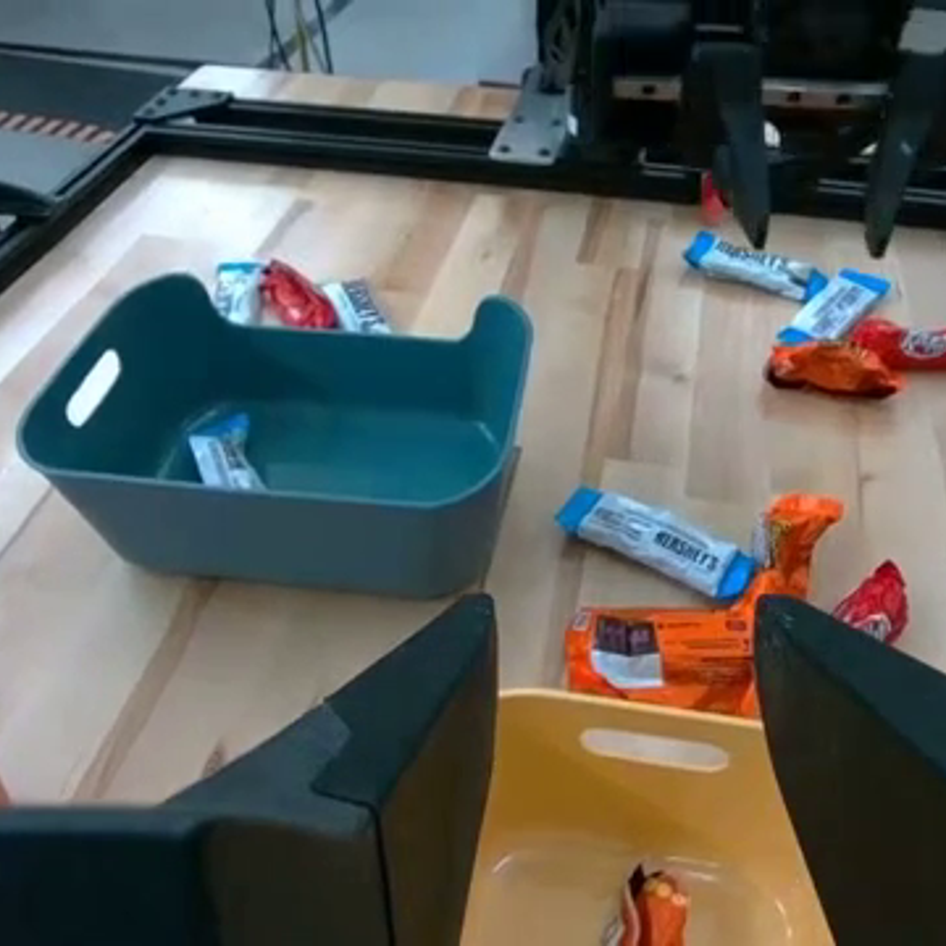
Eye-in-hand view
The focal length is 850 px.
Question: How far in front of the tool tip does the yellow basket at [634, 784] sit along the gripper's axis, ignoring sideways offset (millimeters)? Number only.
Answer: 135

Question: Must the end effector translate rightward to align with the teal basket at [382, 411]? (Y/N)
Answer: N.

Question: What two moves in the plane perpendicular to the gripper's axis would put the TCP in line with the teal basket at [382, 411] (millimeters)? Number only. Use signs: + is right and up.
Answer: [-102, -65]

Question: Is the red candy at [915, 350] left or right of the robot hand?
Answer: right

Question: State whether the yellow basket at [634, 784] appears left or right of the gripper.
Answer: right

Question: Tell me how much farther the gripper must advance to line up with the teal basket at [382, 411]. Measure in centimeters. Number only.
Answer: 34.4

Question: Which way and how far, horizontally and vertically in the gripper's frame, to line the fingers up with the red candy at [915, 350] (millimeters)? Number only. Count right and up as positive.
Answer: [201, -42]

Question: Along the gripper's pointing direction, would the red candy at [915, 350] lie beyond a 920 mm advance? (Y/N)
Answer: N.

